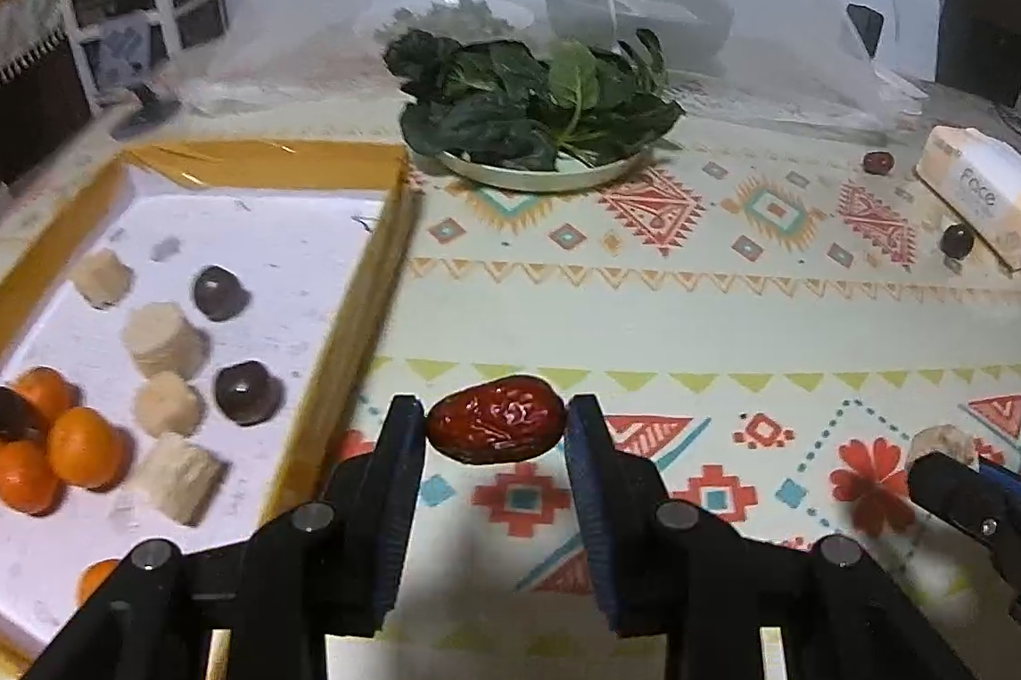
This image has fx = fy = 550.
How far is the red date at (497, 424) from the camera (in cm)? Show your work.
Physical span ~ 1.9 cm
Opposite edges: (486, 382), (508, 462)
Apparent span = sqrt((508 - 486)**2 + (462 - 382)**2) = 83 px
Depth = focal length * physical span / apparent span = 550 * 1.9 / 83 = 12.6 cm
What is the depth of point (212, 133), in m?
0.428
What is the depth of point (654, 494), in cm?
8.5
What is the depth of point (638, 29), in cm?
37.9
